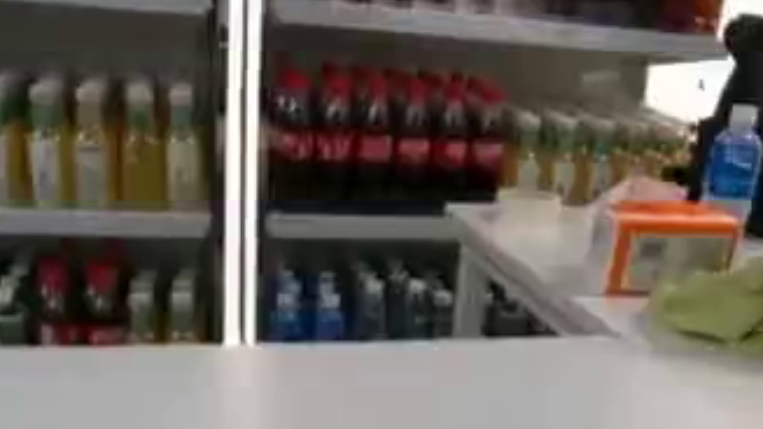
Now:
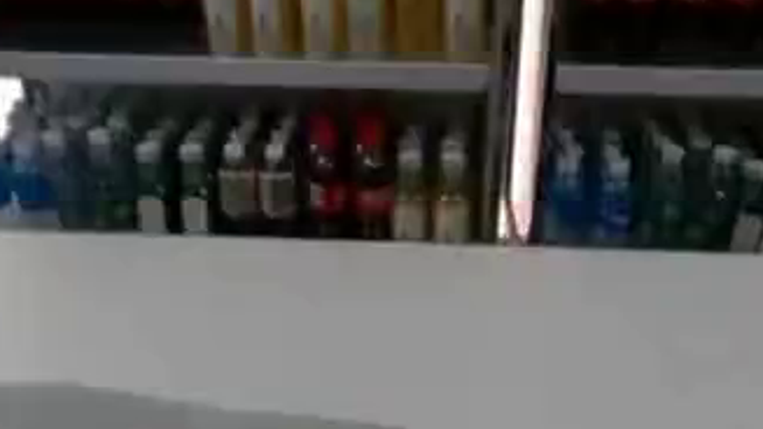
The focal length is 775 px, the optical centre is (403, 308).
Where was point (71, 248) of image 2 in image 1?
out of view
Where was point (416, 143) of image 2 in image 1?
[147, 285]
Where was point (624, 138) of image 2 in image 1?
[335, 276]
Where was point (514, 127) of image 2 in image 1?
[233, 268]
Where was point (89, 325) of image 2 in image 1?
out of view
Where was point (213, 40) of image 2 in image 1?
out of view
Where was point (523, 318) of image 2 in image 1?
[193, 392]
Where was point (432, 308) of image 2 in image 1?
[119, 389]
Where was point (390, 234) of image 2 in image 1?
hidden
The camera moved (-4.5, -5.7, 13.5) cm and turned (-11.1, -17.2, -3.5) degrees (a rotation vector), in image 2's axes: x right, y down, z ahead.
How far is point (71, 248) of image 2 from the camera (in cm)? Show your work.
In image 1: out of view, so can't triangulate
Estimated depth ≈ 47.5 cm
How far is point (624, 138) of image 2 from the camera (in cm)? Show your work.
In image 1: (335, 276)
Lens distortion: small
Corrected for the turn = (335, 276) rotated by (11.1, 17.2, 3.5) degrees = (579, 122)
Parallax in x = 579 − 624 = -45 px
Pixels from centre = 579 − 403 = 176 px
Depth = (focal length × move right − pixels from centre × move ahead) / parallax = (775 × (-4.5) − 176 × 13.5) / (-45) = (-3487.5 − 2376) / (-45) = -5863.5 / (-45) = 130.3 cm
